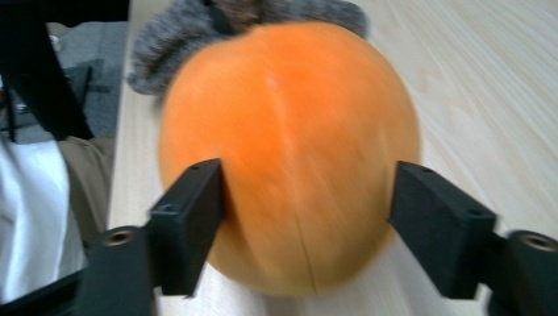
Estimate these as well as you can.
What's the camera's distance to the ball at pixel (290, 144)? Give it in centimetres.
approx. 8.3 centimetres
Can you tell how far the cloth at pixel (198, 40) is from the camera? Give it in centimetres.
approx. 16.4 centimetres
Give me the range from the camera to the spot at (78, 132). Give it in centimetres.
approx. 44.8 centimetres
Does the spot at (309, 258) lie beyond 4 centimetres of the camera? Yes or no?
yes
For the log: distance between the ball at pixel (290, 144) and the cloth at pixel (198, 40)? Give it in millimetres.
approx. 114 millimetres
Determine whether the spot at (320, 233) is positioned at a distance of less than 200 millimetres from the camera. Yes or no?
yes
